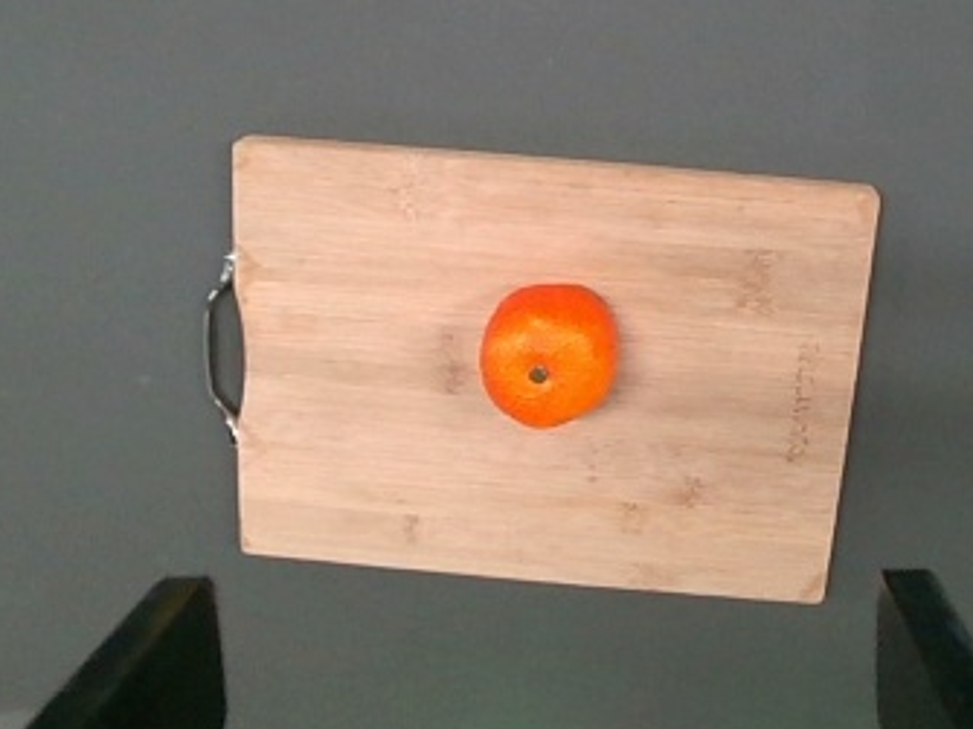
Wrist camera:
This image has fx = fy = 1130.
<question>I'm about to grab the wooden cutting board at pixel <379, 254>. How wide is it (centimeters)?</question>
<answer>Approximately 32.8cm</answer>
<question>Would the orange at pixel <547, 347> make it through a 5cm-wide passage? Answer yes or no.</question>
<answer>No</answer>
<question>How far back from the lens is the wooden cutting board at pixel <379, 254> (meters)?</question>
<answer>Approximately 0.593m</answer>
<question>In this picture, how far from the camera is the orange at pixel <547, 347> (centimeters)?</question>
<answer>Approximately 54.3cm</answer>
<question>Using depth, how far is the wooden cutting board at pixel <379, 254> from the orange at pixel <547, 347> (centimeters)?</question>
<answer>Approximately 11.3cm</answer>
